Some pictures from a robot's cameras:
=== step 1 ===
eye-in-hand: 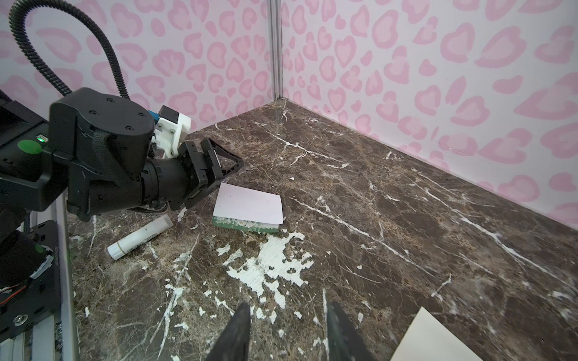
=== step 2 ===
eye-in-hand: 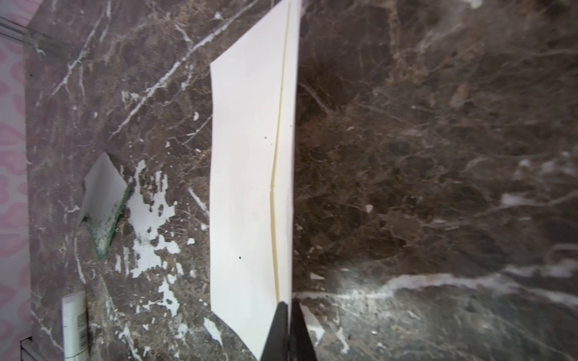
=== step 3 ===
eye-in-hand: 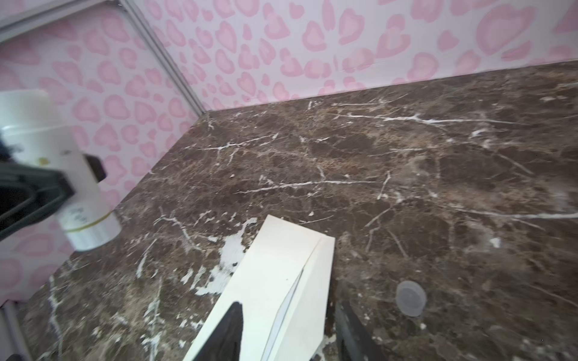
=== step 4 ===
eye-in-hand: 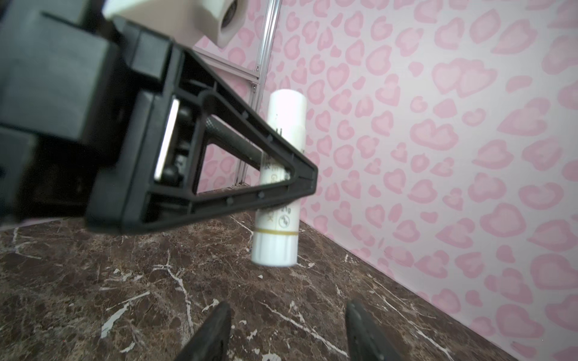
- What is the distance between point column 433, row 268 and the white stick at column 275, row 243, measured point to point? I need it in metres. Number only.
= 0.610
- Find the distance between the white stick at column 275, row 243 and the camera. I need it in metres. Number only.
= 0.100
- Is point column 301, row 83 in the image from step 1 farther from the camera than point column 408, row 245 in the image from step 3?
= Yes
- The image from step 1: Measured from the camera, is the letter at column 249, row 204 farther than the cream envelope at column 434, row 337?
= Yes
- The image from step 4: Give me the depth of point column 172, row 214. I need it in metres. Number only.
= 0.070
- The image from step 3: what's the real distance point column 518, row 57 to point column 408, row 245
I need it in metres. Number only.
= 0.428
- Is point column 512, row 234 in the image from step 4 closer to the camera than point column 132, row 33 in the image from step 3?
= Yes
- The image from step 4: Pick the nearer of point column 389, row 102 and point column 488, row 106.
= point column 488, row 106
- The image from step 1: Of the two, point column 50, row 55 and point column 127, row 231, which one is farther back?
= point column 50, row 55
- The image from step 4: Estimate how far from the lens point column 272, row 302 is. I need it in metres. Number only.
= 0.389
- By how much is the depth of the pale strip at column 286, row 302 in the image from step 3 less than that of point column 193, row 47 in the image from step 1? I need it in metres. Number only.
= 0.353
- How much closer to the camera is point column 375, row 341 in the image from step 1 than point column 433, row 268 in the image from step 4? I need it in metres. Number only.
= 0.273
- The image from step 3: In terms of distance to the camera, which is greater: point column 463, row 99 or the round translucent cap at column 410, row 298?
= point column 463, row 99
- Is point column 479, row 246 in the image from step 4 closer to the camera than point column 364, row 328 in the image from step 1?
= No
